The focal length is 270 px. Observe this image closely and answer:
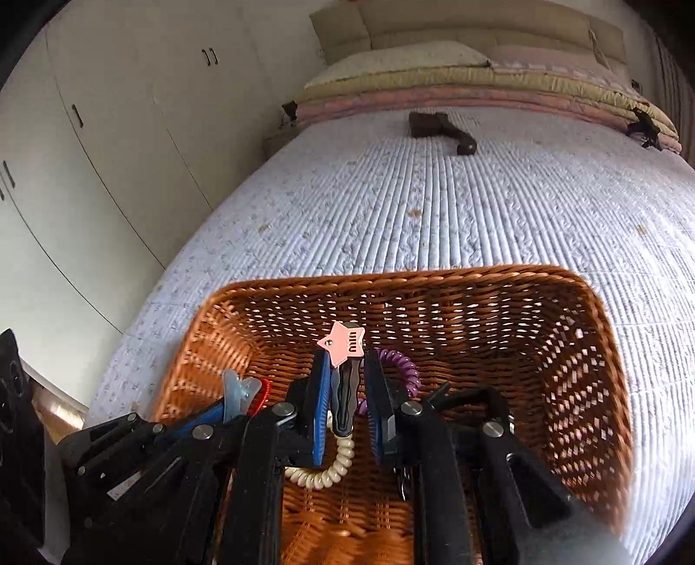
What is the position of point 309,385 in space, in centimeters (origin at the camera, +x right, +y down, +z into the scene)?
(-1.3, 3.5, 9.4)

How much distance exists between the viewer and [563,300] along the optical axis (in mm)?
124

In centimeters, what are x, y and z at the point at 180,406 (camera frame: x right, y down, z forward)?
(-12.1, 8.5, 15.4)

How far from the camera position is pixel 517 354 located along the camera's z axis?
6.21 inches

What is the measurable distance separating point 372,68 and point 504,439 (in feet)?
3.545

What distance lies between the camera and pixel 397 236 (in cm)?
29.1

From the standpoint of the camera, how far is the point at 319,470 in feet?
0.438

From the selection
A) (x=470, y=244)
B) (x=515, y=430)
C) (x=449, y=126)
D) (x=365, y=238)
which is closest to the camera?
(x=515, y=430)

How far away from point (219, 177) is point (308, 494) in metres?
1.454

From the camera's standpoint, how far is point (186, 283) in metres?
0.355

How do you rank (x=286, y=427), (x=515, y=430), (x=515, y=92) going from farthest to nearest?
(x=515, y=92) → (x=515, y=430) → (x=286, y=427)

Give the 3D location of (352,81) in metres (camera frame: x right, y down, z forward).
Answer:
(0.026, -0.752, 0.747)

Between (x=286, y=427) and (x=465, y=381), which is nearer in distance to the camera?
(x=286, y=427)

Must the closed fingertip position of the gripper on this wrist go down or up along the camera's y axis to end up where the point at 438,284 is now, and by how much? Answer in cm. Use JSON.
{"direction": "up", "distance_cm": 4.0}

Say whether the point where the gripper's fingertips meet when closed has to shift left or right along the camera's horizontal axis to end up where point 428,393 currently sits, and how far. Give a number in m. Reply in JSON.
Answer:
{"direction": "right", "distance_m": 0.053}

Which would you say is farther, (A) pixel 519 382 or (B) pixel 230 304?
(B) pixel 230 304

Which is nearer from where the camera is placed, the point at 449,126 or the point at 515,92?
the point at 449,126

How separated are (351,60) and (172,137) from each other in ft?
2.851

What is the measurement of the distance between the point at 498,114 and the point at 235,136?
4.380ft

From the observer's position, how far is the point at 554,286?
126mm

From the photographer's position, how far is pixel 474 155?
393 millimetres

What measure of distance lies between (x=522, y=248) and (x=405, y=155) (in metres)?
0.308

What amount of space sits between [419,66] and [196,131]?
3.505ft

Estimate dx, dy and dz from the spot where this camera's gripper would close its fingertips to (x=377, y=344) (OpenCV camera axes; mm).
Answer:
(22, 2, 57)

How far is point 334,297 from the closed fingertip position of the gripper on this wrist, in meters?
0.057

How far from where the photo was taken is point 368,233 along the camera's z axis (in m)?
0.309

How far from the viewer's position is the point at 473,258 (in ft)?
0.784
